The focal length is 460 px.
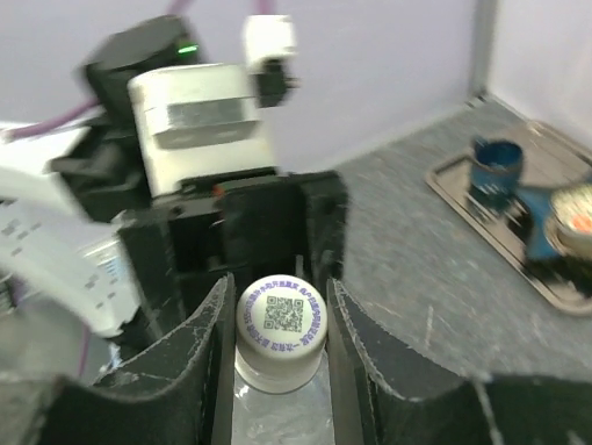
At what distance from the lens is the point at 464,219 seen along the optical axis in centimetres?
74.1

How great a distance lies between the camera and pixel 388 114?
0.945 meters

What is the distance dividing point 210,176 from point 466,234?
1.965ft

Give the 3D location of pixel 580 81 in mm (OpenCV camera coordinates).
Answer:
(469, -231, 748)

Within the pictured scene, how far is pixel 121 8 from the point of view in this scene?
2.071 ft

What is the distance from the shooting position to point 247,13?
2.310 feet

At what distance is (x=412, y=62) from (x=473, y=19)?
13.7 centimetres

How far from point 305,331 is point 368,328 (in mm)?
14

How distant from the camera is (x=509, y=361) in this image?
0.581 m

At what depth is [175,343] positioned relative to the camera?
90 mm

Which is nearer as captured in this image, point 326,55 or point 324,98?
point 326,55

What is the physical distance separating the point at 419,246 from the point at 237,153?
0.566 meters

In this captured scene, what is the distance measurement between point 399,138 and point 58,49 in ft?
2.002

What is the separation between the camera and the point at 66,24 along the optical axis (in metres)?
0.618

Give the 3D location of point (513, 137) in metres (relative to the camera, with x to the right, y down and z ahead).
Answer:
(0.398, -0.155, 0.833)

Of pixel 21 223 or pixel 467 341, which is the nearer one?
pixel 21 223

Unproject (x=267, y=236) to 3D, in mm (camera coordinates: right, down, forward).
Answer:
(-14, 7, 228)

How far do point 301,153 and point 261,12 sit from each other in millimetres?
293

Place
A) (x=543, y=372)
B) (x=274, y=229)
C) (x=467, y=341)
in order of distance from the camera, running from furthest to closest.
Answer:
1. (x=467, y=341)
2. (x=543, y=372)
3. (x=274, y=229)

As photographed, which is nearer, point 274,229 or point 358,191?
point 274,229

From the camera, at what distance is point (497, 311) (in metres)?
0.628

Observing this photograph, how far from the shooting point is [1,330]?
2.576ft

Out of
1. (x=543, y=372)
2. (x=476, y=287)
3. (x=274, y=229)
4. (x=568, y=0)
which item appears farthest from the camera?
(x=568, y=0)
